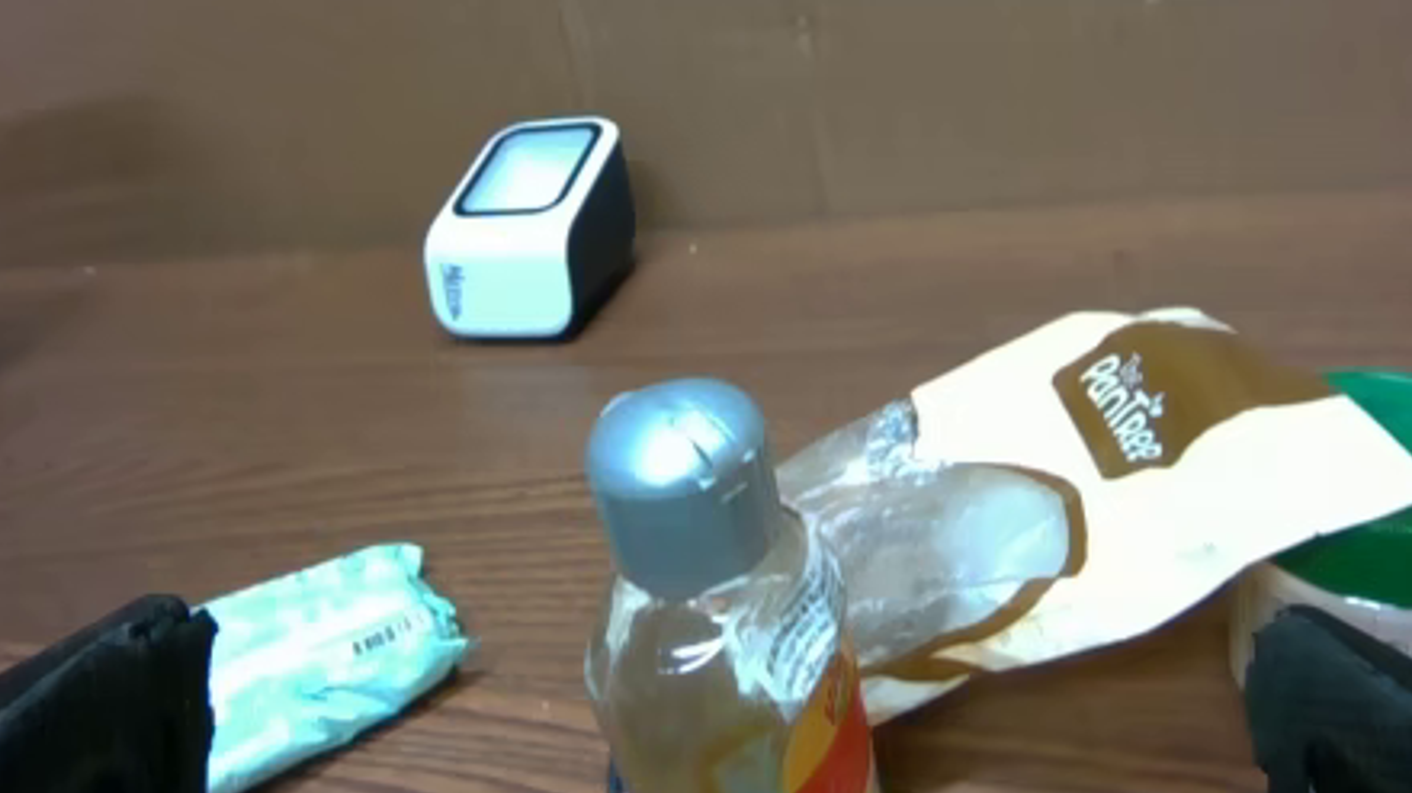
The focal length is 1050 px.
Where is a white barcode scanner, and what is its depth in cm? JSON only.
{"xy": [531, 232], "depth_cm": 54.9}
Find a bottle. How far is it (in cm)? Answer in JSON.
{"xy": [717, 659], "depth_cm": 17.6}
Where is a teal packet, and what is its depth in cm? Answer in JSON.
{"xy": [338, 640], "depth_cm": 34.7}
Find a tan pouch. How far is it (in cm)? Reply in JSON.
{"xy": [1124, 457], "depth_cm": 28.6}
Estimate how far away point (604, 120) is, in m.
0.62
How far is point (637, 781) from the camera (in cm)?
19.1
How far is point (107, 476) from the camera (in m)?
0.52
